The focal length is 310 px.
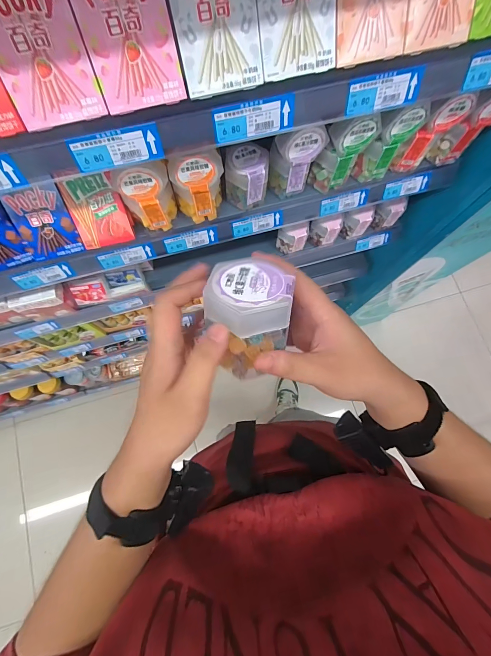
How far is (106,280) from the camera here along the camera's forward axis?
737 millimetres

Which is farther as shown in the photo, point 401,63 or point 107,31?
point 401,63

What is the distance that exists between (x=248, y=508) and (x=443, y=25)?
576 mm

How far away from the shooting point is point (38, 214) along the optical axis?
488mm

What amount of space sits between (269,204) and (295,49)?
27.3cm

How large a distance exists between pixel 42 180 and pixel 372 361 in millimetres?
518

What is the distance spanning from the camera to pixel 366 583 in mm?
229

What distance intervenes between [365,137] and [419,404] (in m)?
0.421

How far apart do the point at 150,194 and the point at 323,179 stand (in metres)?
0.311

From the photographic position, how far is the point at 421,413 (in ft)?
0.958

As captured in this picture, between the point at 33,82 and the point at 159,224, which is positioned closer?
the point at 33,82

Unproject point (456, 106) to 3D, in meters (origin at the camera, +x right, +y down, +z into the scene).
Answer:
(0.332, -0.348, 0.491)

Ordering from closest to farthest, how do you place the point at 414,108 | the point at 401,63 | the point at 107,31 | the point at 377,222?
the point at 107,31, the point at 401,63, the point at 414,108, the point at 377,222

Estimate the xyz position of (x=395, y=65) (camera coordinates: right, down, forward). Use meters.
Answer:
(0.179, -0.313, 0.373)

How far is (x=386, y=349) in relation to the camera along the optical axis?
1881mm

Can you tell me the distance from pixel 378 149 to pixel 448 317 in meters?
1.494

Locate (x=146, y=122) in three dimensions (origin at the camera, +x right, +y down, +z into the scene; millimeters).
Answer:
(-111, -229, 348)

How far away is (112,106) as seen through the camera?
0.327 meters

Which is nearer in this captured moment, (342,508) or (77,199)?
(342,508)

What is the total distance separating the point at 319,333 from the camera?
0.274 metres

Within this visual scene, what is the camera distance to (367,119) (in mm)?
460

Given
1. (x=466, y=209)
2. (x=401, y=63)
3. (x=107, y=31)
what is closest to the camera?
(x=107, y=31)

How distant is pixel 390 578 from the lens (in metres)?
0.226
